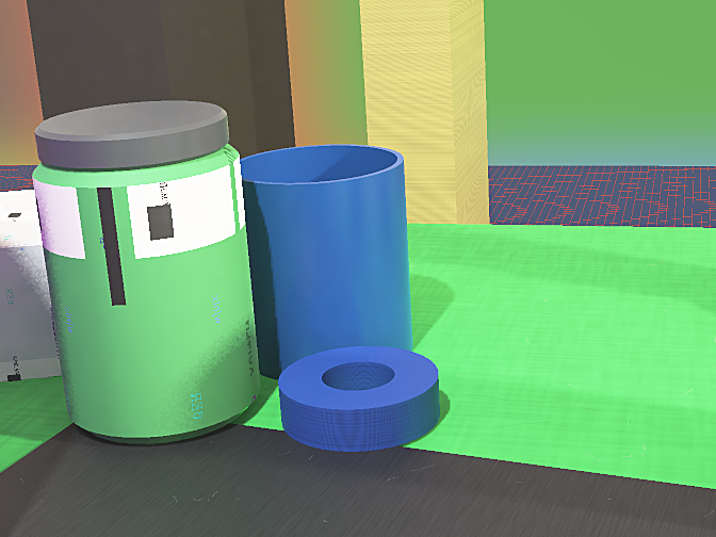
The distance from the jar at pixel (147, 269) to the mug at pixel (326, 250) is 3.8 in.
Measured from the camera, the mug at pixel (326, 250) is 21.1 in away.
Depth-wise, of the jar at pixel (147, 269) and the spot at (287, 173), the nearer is the jar at pixel (147, 269).
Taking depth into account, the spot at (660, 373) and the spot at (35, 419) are 11.4 in apart.
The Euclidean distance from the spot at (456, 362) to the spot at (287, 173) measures 5.2 in.
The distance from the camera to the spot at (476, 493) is 17.5 in.
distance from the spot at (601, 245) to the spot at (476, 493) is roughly 13.0 in
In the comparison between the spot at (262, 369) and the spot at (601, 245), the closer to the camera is the spot at (262, 369).
